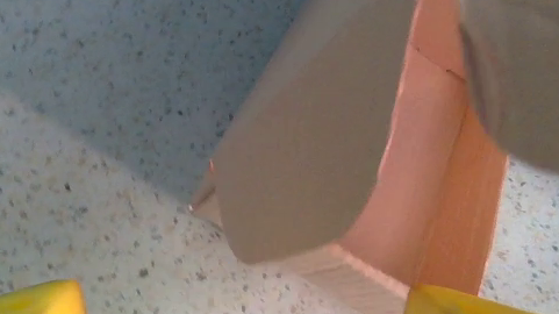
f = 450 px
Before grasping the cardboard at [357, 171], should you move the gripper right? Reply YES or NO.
YES.
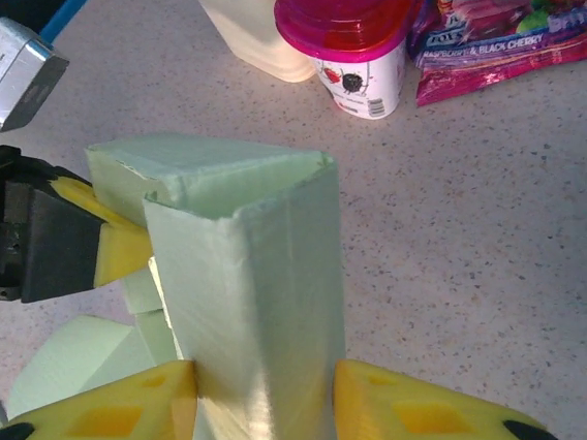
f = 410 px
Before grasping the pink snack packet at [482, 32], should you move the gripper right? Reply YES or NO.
YES.
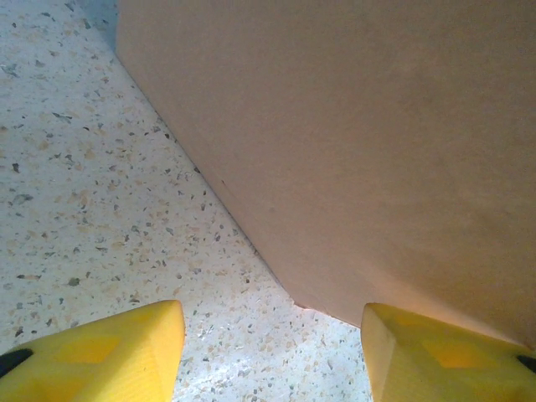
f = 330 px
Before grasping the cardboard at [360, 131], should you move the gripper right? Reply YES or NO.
YES.
